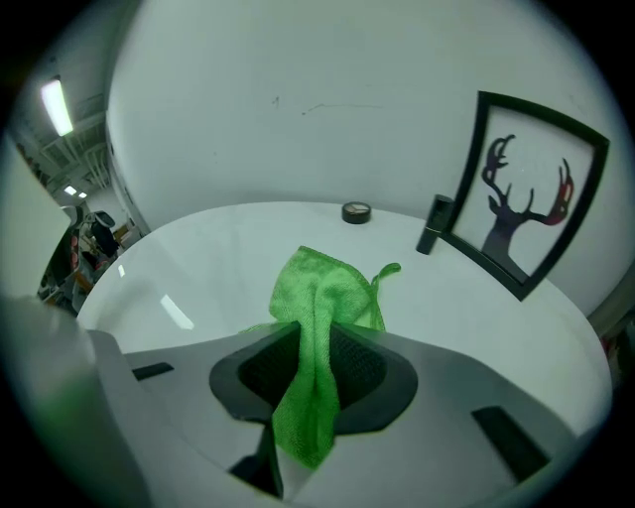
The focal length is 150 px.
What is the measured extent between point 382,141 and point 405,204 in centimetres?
12.0

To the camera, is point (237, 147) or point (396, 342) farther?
point (237, 147)

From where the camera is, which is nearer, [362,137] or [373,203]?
[362,137]

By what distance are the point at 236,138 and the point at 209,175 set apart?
0.187 m

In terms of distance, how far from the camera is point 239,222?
280mm

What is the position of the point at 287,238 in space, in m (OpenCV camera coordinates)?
(-0.045, -0.020, 0.222)

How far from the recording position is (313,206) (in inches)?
11.55

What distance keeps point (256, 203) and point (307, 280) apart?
29.0 centimetres

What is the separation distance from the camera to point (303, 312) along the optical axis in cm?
11.5

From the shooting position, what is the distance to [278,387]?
73mm

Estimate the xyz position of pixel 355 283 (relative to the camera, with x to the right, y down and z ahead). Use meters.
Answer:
(0.033, 0.026, 0.123)

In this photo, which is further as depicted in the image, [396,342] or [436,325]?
[436,325]

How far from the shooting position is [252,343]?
7.0 cm

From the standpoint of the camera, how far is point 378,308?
0.402 feet

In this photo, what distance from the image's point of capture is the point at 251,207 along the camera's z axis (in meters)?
0.329

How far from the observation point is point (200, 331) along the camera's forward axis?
0.121m

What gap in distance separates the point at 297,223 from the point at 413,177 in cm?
21.7

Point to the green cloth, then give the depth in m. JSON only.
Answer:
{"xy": [322, 293], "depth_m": 0.121}
